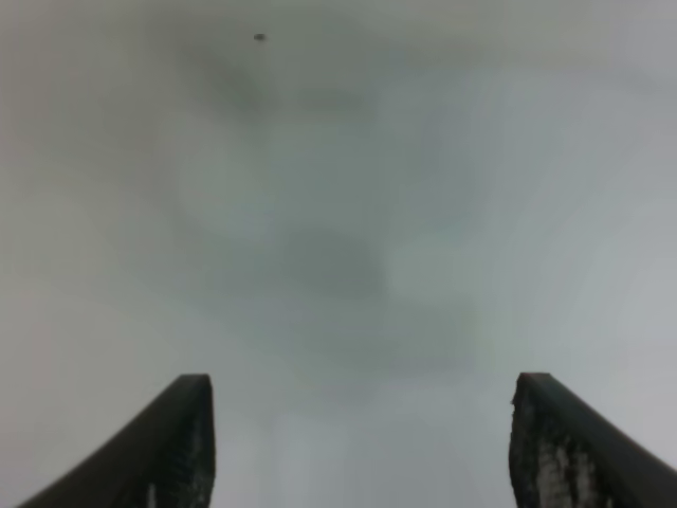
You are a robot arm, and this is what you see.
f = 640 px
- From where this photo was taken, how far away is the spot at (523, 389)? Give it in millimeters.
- 112 mm from the camera.
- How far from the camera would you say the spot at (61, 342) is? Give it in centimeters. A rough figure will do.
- Around 20 cm.
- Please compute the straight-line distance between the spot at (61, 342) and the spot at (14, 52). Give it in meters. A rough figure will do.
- I'd say 0.09 m.
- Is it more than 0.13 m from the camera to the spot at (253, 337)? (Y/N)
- Y
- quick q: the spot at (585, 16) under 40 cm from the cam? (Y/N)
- Y
